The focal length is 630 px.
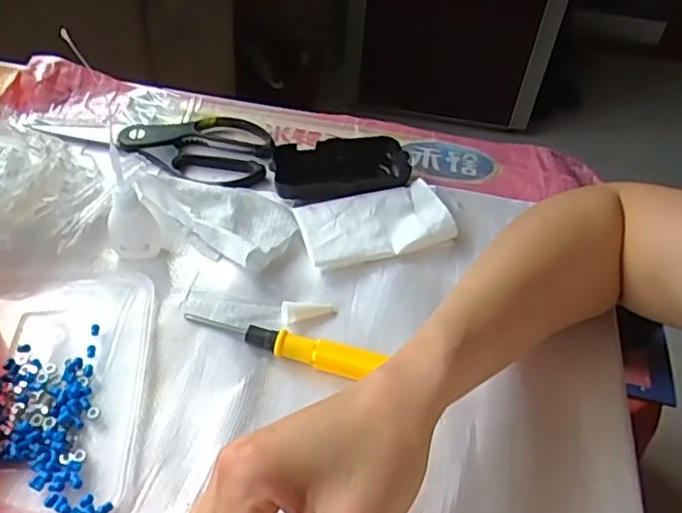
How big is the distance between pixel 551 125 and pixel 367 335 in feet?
7.616

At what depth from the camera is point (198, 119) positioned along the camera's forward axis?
572 mm

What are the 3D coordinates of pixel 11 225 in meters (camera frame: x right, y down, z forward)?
(-0.229, -0.021, 0.424)

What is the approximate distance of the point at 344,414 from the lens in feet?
0.889

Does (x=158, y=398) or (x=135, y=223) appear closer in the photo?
(x=158, y=398)

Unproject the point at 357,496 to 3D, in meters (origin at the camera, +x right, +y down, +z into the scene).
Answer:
(0.007, 0.095, 0.253)

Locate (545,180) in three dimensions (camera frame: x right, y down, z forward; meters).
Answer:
(0.180, -0.067, 0.561)

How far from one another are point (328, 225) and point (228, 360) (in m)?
0.135

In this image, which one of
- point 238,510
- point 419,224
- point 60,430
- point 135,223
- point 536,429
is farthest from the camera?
point 419,224

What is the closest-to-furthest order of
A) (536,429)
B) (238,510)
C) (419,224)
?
(238,510) → (536,429) → (419,224)

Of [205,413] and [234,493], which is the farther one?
[205,413]

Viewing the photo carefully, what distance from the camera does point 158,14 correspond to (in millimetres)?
1544

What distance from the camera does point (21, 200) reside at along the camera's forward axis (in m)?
0.432

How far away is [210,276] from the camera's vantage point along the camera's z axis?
17.74 inches

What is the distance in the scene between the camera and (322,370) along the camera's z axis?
401 millimetres

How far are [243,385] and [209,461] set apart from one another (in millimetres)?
51

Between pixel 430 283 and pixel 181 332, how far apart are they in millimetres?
180

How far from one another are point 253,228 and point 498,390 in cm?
20.5

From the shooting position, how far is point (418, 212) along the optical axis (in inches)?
19.50

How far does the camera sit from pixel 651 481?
138.6 centimetres

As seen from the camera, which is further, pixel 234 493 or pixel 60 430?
pixel 60 430

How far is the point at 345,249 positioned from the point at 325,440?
0.708 ft

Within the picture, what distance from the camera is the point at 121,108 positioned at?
0.582m
